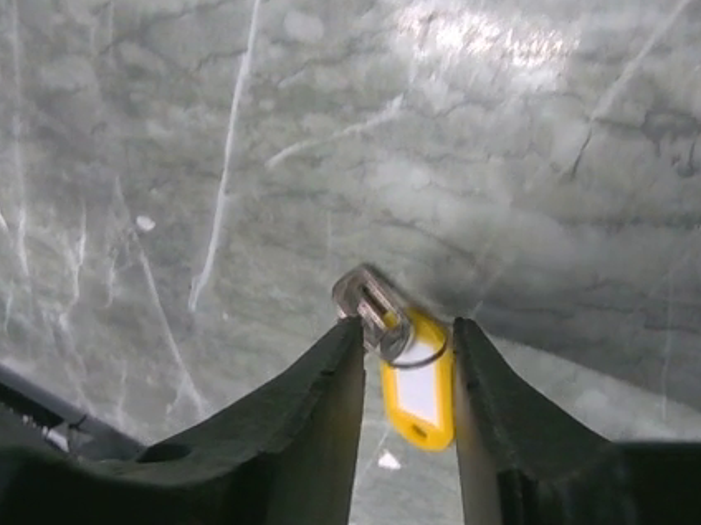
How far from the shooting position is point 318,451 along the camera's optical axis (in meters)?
0.094

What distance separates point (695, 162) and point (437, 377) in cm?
8.5

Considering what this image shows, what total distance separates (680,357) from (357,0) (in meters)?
0.098

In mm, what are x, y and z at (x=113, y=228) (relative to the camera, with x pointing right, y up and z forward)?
(-77, 11, 224)

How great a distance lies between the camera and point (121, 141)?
7.70 inches

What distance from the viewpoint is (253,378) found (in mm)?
226

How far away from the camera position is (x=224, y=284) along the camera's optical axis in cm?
20.6

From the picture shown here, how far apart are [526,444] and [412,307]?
89mm

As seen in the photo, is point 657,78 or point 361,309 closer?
point 657,78

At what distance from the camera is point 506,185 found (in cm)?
13.0

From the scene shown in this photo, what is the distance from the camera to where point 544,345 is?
147 mm

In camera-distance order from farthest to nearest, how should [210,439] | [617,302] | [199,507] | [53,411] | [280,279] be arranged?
[53,411]
[280,279]
[617,302]
[210,439]
[199,507]

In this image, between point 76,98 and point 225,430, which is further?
point 76,98

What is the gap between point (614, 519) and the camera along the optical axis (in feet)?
0.103

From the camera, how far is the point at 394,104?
136 mm

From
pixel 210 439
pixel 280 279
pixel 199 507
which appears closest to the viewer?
pixel 199 507

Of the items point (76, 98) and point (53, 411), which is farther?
point (53, 411)

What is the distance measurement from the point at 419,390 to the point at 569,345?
4.6 cm

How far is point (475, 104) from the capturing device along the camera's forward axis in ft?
0.409

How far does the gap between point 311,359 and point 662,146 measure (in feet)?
0.237

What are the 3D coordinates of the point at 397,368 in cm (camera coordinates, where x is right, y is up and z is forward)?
(1.3, -2.8, 17.3)

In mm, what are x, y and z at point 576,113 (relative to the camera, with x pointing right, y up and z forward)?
(41, 27, 114)

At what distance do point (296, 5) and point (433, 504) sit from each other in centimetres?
15.3
